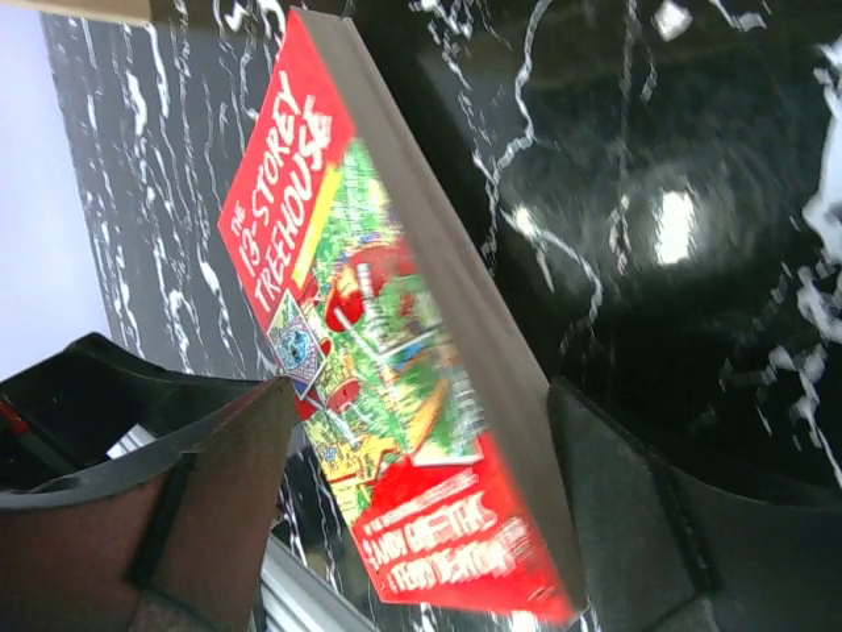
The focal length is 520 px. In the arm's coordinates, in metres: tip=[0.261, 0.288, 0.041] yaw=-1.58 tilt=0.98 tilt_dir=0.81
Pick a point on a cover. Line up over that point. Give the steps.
Cover: at (434, 512)
Where the gripper would land: (420, 388)
Gap right in the picture ≈ 0.005 m
Gap up in the picture ≈ -0.040 m
Picture right, in the arm's axes = (cos(yaw), sin(yaw)) = (cos(-1.58), sin(-1.58)) = (-0.009, -1.000)
Picture up, in the arm's axes = (-sin(yaw), cos(yaw)) = (1.000, -0.009)
Move = gap right × picture right + gap up × picture up = 0.005 × (-0.009, -1.000) + (-0.040) × (1.000, -0.009) = (-0.040, -0.005) m
Goal = tip + move = (0.261, 0.288) + (-0.040, -0.005) = (0.221, 0.283) m
Distance to move = √((-0.040)² + (-0.005)²) = 0.040 m
Lined up already (within 0.02 m)? 0.040 ≥ 0.02, so no
